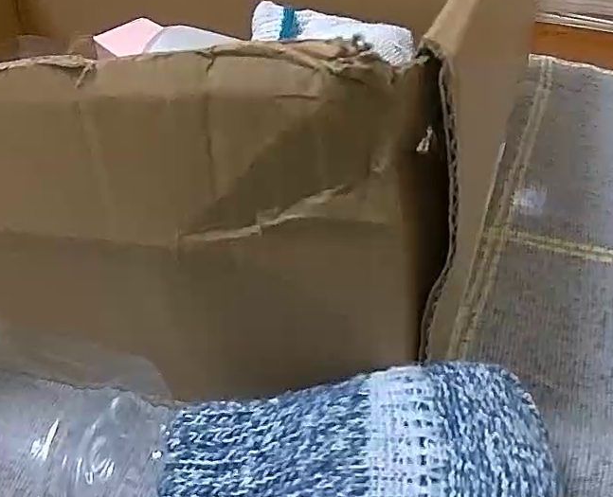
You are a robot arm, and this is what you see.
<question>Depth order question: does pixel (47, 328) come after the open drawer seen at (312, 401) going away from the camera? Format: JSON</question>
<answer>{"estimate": null}</answer>
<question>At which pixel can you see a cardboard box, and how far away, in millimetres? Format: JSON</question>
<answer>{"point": [86, 186], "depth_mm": 131}</answer>
